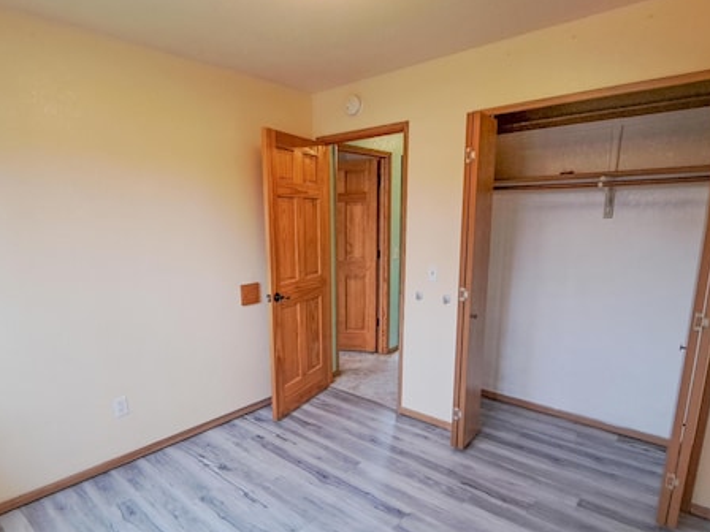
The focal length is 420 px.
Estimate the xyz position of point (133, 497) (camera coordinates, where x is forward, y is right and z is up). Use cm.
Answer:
(209, -121, -127)

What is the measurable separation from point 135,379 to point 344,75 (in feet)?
8.11

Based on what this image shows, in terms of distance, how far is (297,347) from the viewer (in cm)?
327

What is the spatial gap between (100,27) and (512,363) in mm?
3472

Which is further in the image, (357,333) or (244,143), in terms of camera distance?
(357,333)

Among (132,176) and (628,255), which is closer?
(132,176)

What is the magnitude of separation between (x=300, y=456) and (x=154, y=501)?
873 millimetres

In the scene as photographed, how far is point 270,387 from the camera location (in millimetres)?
3331

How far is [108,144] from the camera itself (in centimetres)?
231

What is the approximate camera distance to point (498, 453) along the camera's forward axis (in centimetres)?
265

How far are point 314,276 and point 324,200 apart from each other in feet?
2.03

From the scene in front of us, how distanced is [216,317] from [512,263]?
2.26 meters

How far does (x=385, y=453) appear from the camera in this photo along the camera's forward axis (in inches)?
103

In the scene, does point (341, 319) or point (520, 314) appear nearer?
point (520, 314)

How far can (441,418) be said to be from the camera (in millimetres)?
2977

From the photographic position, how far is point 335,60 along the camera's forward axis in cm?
279

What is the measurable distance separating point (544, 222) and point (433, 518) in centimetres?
217

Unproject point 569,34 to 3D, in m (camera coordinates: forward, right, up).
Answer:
(2.38, 1.08, 1.17)

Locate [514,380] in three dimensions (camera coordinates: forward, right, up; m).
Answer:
(3.40, 1.26, -0.94)

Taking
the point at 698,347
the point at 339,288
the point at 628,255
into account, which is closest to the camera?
the point at 698,347

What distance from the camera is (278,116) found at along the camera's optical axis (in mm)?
3268

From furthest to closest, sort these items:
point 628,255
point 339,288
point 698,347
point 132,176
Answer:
point 339,288 → point 628,255 → point 132,176 → point 698,347

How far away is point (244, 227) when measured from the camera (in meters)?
3.04
